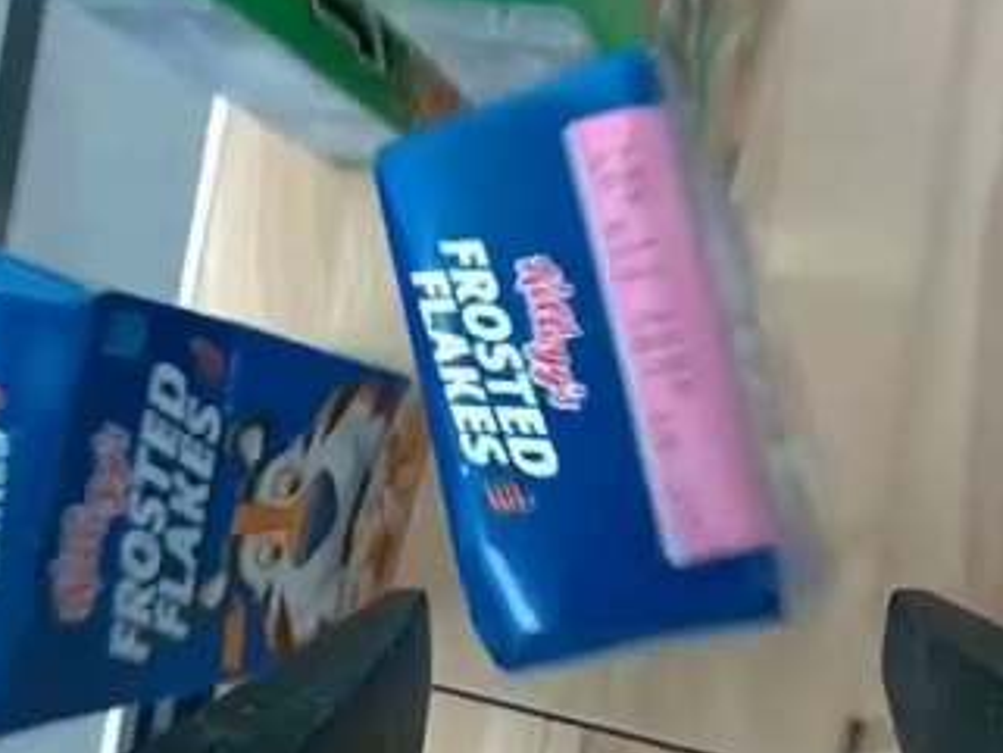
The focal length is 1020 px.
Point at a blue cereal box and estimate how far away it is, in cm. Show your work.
Location: (132, 479)
Endpoints: (52, 721), (179, 312)
Span in the image = sqrt((179 - 52)^2 + (721 - 312)^2) = 428 px
Actual span ≈ 7.0 cm
Distance from the camera = focal length * actual span / span in the image = 1020 * 7.0 / 428 = 16.7 cm
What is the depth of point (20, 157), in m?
1.511
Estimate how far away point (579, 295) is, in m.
0.120
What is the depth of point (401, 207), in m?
0.128
